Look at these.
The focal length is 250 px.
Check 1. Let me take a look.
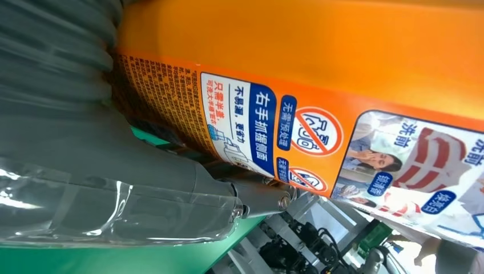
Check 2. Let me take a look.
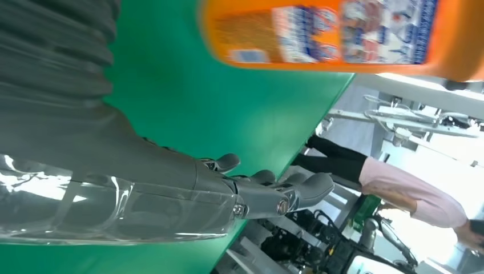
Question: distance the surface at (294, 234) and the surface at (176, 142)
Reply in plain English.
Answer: Close to 3.6 feet.

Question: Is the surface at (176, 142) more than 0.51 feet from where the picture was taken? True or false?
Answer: true

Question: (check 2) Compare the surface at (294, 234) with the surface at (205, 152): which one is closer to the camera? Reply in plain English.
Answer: The surface at (205, 152), it seems.

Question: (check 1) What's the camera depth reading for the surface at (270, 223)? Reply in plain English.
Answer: Roughly 4.5 feet from the viewpoint.

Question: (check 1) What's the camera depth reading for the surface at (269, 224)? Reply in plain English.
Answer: Looks like 4.6 feet.

